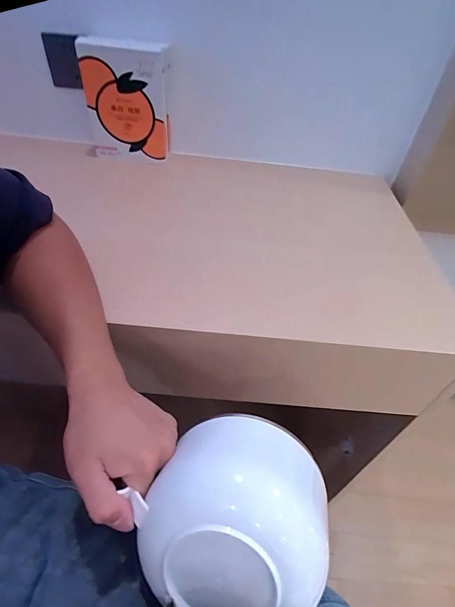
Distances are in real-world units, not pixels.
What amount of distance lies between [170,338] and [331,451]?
1.878 feet

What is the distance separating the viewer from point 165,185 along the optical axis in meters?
0.699

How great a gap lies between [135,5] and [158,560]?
80.5 cm

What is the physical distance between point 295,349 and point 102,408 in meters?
0.233

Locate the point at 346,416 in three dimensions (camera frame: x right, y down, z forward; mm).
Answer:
(263, 250, 767)

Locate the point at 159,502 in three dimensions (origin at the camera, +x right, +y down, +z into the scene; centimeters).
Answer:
(-5.2, 15.2, 26.6)

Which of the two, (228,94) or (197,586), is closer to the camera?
(197,586)

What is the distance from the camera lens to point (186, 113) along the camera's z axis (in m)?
0.725

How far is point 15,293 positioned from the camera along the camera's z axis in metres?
0.374

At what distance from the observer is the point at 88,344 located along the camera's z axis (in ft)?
1.070

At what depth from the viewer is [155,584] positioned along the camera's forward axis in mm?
263

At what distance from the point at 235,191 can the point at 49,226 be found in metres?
0.406

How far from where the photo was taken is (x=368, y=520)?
101.8cm

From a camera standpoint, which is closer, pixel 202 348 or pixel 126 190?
pixel 202 348

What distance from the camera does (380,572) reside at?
93.3 centimetres

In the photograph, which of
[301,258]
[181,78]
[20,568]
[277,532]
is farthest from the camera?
[181,78]

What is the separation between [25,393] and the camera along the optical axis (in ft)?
3.345

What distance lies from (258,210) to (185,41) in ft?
0.995

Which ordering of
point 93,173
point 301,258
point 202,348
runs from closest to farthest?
point 202,348 → point 301,258 → point 93,173

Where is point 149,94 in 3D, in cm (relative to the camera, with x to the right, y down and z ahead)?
(-13.7, -36.4, 60.3)

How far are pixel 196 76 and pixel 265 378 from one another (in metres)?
0.511

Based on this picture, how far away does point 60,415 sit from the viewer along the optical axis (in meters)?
1.017
